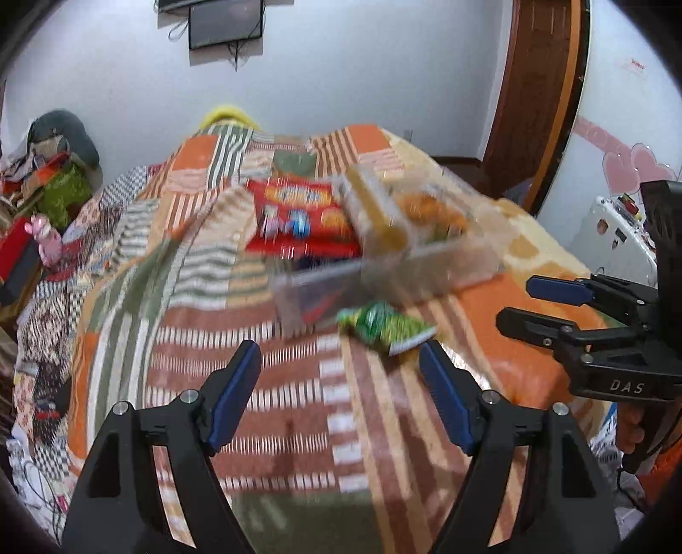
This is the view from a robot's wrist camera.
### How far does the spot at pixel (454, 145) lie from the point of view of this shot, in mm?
1940

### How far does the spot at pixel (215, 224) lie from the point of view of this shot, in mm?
384

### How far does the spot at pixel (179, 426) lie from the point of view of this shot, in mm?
56

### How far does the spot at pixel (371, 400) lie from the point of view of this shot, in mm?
184

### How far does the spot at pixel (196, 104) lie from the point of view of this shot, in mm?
1075

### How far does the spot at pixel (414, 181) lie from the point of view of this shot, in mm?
281

